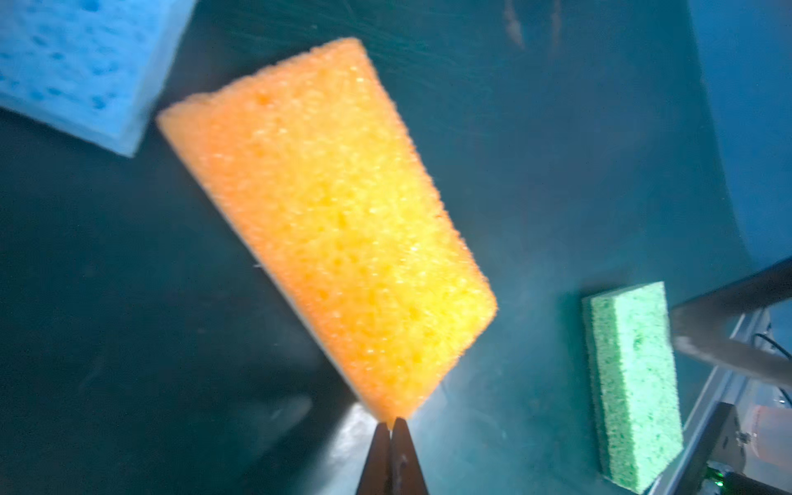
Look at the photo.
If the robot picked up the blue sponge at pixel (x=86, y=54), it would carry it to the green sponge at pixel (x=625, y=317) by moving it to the right in the frame.
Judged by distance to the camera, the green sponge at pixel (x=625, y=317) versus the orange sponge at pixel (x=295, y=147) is farther.
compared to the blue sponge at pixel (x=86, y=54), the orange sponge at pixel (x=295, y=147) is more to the right in this shot.
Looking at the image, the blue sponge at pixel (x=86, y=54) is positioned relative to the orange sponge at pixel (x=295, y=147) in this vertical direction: up.
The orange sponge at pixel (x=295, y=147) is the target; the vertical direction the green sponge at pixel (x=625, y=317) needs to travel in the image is up.
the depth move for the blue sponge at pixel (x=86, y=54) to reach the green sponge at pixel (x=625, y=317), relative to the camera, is farther
